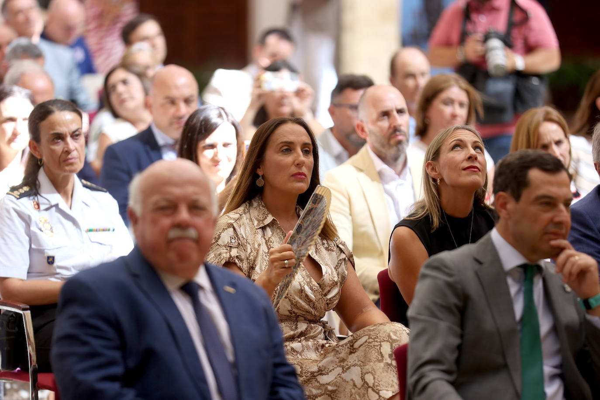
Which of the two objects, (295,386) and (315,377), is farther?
(315,377)

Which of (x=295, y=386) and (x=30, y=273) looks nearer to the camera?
(x=295, y=386)

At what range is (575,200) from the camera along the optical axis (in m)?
7.79

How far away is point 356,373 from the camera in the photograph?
4.95m

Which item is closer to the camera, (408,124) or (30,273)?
(30,273)

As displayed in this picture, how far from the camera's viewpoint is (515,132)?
829cm

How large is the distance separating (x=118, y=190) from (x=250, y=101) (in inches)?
113

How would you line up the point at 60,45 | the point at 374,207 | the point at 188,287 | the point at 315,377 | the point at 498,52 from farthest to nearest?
the point at 60,45, the point at 498,52, the point at 374,207, the point at 315,377, the point at 188,287

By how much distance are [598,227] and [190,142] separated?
281 centimetres

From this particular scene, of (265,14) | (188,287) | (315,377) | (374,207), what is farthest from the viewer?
(265,14)

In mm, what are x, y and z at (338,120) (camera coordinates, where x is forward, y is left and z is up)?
(9773, -248, 515)

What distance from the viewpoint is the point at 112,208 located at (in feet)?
22.3

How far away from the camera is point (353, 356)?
16.5 feet

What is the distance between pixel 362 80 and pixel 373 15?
196 inches

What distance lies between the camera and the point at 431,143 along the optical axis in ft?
19.3

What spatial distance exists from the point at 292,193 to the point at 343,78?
4383 millimetres

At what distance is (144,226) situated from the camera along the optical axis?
3.54 metres

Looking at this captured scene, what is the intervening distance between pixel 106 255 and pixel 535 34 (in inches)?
211

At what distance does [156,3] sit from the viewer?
72.3 ft

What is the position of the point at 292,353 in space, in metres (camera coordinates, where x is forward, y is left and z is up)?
(5.29, 0.03, -0.54)

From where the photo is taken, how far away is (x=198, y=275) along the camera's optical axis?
3707 millimetres

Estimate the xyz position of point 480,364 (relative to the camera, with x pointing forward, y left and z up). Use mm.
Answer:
(3922, -470, -430)

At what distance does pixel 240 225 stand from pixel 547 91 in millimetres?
12717
